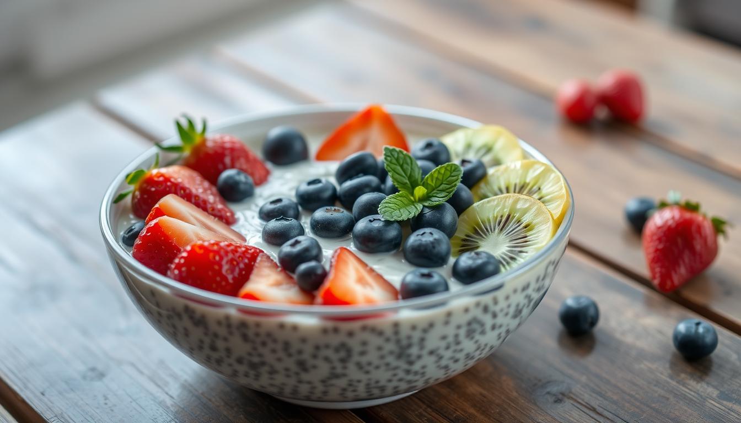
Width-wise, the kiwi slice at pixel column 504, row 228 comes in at 3.3 cm.
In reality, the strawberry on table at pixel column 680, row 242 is 2.8 cm wide.
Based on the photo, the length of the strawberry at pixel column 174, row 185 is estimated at 3.8 cm.
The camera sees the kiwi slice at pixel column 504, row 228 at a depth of 38.7 cm.
